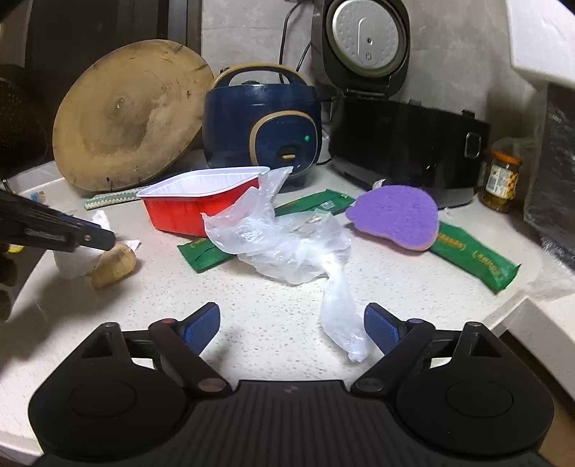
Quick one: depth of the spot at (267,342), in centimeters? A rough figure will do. approximately 19 cm
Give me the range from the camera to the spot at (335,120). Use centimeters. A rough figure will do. approximately 51 cm
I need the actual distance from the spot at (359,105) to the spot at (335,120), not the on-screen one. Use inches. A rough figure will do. approximately 4 in
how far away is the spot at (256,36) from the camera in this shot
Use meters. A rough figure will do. approximately 0.48 m
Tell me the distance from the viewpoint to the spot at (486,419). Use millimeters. approximately 34 mm
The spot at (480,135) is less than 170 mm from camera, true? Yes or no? no
